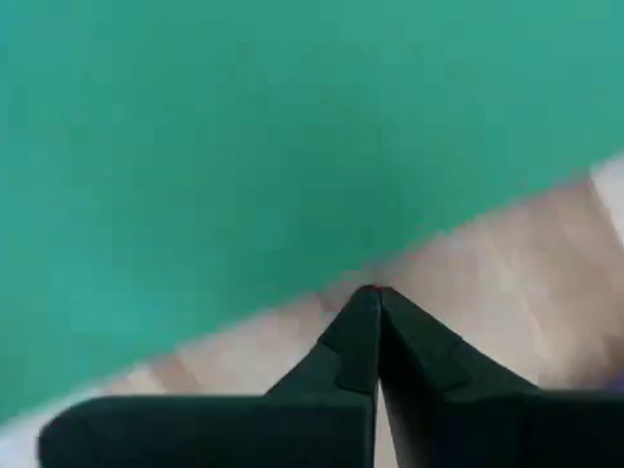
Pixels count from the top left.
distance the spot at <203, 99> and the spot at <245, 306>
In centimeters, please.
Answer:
5.0 centimeters
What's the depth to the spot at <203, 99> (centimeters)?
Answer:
10.0 centimeters
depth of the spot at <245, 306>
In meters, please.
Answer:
0.107 meters
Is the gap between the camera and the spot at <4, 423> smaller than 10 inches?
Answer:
Yes
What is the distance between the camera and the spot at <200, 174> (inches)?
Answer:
4.1 inches
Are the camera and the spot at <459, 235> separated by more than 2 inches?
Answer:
Yes
